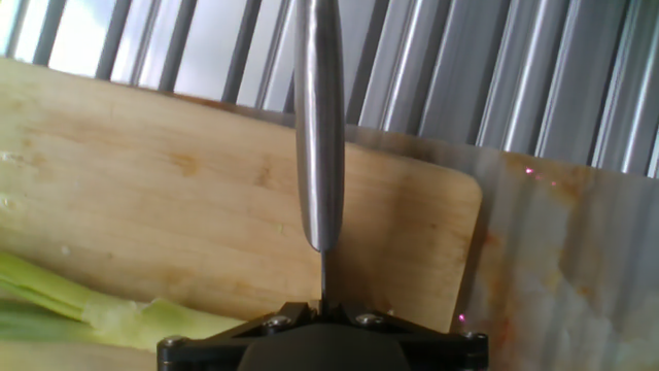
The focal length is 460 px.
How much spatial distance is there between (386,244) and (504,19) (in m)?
0.167

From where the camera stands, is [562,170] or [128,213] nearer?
[128,213]

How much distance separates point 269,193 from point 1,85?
0.557 feet

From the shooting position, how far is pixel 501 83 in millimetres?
306

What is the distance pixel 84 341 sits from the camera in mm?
272

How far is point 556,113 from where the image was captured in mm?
307

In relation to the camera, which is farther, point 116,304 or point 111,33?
point 111,33

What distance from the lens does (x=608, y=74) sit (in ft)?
1.012

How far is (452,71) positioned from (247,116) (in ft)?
0.447

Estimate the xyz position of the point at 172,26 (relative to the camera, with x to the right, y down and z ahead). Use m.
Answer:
(-0.103, -0.099, 0.299)

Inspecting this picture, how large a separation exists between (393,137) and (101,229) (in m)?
0.187

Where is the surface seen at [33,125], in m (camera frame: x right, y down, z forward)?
(-0.176, -0.033, 0.274)

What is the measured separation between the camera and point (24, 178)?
27.4cm

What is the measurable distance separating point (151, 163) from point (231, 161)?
0.152ft

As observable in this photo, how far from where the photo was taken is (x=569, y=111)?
30.7 cm

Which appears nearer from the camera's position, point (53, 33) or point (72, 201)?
point (72, 201)

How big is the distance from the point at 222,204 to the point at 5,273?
0.126 meters

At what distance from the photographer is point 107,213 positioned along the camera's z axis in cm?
27.5

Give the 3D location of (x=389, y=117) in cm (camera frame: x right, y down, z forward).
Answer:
(3.7, -4.1, 30.2)

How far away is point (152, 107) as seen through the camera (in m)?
0.278

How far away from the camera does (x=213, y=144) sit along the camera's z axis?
278 millimetres
